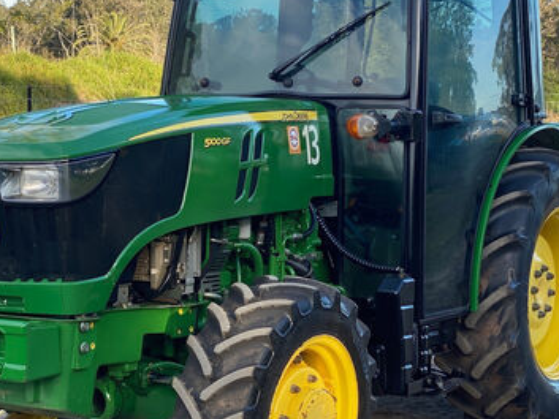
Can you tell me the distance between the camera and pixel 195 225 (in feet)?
14.2

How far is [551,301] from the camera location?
6084mm

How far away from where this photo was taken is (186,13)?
5424 mm

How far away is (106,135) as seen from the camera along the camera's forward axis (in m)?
4.05

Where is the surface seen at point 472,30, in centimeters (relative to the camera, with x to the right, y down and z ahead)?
(93, -87, 553)

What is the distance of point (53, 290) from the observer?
3.97 m

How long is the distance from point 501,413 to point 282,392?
174 centimetres

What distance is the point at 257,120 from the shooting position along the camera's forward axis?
4531 mm

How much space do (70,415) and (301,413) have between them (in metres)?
0.84

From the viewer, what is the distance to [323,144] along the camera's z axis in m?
4.92

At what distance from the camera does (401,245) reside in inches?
198

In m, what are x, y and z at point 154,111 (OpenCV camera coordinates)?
(-0.48, -0.38, 4.36)

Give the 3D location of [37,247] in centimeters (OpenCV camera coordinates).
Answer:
(-86, 14, 401)

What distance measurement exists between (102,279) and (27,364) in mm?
403

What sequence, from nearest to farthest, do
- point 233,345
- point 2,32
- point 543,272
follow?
point 233,345 < point 543,272 < point 2,32

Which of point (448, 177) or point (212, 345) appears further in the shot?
point (448, 177)

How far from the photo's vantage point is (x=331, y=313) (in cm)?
426

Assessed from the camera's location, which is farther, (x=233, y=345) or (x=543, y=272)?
(x=543, y=272)

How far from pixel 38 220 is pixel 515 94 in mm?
2898

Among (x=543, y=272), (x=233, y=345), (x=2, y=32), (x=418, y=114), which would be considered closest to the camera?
(x=233, y=345)

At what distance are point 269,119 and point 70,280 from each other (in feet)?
3.63

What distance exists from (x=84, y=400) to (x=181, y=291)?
573mm
